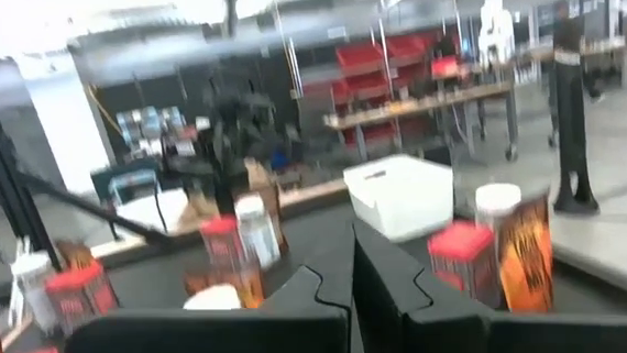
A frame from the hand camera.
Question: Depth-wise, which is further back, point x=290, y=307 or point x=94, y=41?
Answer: point x=94, y=41

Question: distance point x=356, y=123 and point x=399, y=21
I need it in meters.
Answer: 1.19

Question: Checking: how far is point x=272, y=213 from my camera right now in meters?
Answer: 0.61

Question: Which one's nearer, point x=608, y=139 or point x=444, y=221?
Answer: point x=444, y=221

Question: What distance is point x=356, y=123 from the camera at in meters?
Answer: 3.91

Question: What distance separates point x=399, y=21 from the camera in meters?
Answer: 3.80

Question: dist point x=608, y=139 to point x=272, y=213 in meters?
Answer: 4.09

